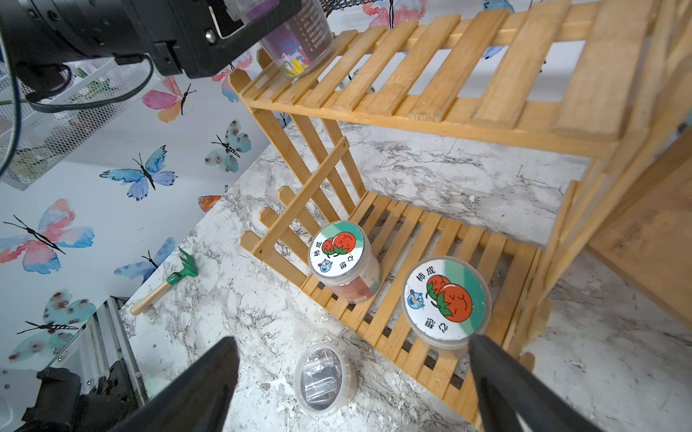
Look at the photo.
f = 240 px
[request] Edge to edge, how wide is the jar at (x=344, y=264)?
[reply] about 7.6 cm
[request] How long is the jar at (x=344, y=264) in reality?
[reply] about 11.2 cm
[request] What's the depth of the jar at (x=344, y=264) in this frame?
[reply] about 30.0 cm
